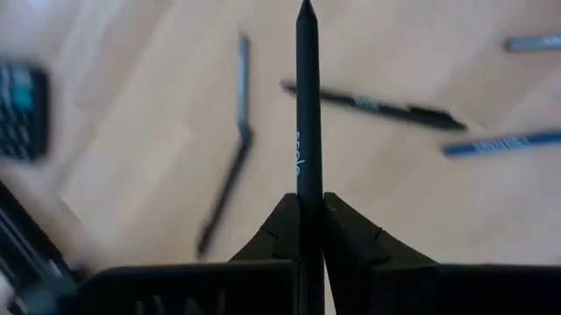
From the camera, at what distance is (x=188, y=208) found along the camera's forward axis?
0.296 m

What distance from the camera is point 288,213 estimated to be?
0.085 m

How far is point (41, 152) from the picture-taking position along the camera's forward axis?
33.3 cm

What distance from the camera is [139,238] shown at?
12.56 inches

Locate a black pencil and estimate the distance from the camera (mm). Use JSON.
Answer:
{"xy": [306, 114], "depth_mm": 99}

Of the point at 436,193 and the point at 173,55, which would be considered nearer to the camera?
the point at 436,193

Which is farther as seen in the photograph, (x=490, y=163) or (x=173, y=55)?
(x=173, y=55)

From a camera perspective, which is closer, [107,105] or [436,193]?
[436,193]

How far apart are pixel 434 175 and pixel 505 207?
0.182 ft

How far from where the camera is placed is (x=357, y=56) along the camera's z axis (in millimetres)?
232

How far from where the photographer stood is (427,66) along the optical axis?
218 mm

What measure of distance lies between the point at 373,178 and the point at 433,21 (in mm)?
129

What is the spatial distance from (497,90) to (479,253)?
127 millimetres

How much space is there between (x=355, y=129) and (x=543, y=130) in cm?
13.1

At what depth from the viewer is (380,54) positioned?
0.743ft

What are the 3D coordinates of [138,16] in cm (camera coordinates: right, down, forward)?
(-14.8, -14.7, 28.6)

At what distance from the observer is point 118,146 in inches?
12.29

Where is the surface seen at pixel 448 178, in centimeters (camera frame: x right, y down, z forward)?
(13.1, 1.4, 22.3)
